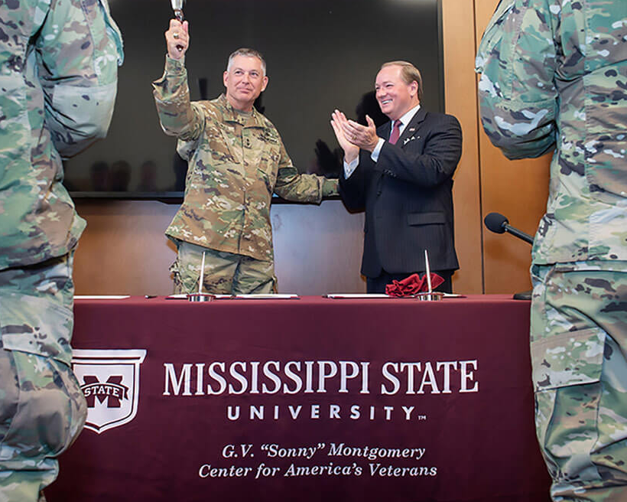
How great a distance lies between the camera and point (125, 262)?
3.25m

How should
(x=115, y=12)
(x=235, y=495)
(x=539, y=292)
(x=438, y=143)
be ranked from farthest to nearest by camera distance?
1. (x=115, y=12)
2. (x=438, y=143)
3. (x=235, y=495)
4. (x=539, y=292)

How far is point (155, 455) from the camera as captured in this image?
147 cm

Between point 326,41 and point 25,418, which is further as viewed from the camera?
point 326,41

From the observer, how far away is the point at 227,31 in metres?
3.13

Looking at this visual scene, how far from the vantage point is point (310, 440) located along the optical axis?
151cm

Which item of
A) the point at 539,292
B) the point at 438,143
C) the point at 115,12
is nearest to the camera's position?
the point at 539,292

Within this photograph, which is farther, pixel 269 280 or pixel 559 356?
pixel 269 280

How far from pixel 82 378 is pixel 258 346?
17.5 inches

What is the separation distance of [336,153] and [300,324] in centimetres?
179

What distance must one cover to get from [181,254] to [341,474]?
50.3 inches

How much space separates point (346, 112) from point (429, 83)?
1.56 ft

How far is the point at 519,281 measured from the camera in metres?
3.35

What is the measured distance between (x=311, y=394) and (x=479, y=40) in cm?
255

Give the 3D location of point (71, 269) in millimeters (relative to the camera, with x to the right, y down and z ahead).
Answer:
(-464, 36, 1110)

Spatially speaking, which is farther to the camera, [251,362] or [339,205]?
[339,205]

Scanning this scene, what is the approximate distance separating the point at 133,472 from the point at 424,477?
0.74 meters

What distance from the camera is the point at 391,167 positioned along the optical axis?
7.49 ft

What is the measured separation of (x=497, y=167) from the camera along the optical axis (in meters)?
3.34

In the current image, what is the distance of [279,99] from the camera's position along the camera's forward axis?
3139mm

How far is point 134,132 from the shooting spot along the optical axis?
3.10m

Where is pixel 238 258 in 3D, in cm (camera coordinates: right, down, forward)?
(-33, 3, 252)

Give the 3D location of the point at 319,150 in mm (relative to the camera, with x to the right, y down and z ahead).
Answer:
(31, -546, 3140)
